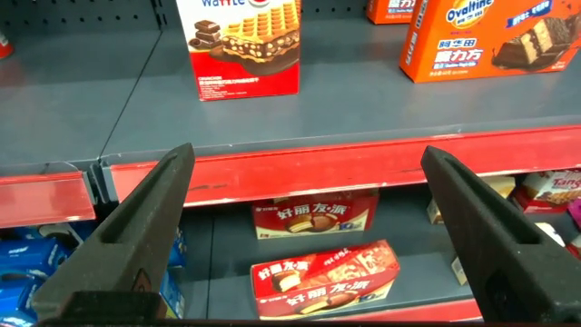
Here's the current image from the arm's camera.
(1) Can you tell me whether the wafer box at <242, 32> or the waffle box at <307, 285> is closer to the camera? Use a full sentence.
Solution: Between the wafer box at <242, 32> and the waffle box at <307, 285>, the one closer to the camera is the wafer box.
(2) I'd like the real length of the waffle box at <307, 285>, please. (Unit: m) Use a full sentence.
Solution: Based on the photo, the length of the waffle box at <307, 285> is estimated at 0.249 metres.
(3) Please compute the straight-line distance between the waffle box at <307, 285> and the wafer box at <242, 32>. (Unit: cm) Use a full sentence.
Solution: A string stretched from the waffle box at <307, 285> to the wafer box at <242, 32> would measure 39.3 centimetres.
